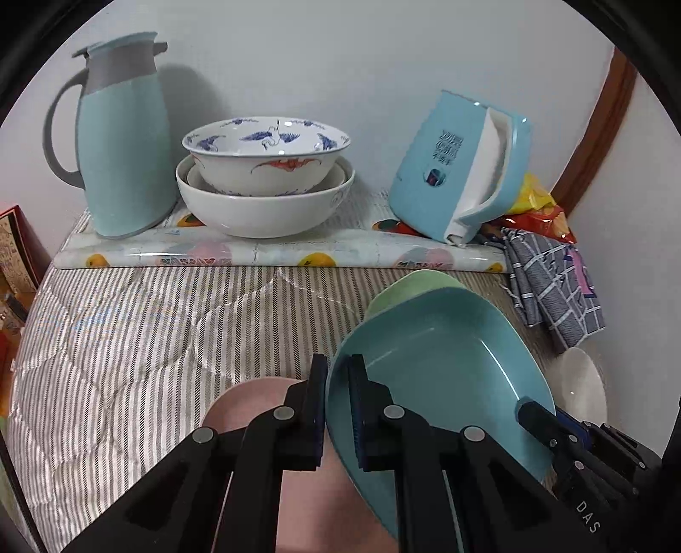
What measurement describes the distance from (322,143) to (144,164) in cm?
21.5

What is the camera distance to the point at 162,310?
20.2 cm

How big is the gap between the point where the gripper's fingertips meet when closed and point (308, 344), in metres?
0.090

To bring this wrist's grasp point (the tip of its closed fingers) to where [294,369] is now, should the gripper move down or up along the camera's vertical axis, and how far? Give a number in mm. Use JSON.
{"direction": "down", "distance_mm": 24}

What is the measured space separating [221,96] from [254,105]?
5.0cm

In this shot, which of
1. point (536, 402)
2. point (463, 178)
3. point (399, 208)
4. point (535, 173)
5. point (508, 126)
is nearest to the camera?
point (536, 402)

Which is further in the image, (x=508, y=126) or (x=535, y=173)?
(x=535, y=173)

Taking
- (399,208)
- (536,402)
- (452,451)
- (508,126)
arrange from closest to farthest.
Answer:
(452,451) → (536,402) → (508,126) → (399,208)

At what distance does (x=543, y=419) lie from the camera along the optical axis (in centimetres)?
11.3

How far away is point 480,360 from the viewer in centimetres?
15.7

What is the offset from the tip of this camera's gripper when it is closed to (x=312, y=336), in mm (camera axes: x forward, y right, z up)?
(91, -21, 0)

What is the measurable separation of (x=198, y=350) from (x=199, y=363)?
12 millimetres

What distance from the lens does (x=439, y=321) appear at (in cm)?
16.1

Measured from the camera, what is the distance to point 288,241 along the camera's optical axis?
0.854 ft

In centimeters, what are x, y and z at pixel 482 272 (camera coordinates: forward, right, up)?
(33.2, 20.8, 3.3)

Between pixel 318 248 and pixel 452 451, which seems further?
pixel 318 248

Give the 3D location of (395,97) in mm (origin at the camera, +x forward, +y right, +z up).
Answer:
(299, 88, 295)

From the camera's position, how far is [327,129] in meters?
0.280

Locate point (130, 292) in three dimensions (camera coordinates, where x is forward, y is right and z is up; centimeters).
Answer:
(20.2, -20.5, 0.3)

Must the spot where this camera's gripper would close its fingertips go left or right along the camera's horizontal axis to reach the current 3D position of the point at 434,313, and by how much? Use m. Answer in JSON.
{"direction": "right", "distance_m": 0.062}

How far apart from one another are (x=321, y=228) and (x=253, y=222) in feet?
0.341

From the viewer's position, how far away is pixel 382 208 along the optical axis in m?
0.369

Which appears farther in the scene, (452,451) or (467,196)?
(467,196)

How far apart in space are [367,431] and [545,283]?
32.9 centimetres

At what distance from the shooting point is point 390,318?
0.452ft

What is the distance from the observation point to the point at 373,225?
338 mm

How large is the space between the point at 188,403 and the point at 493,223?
48.4 centimetres
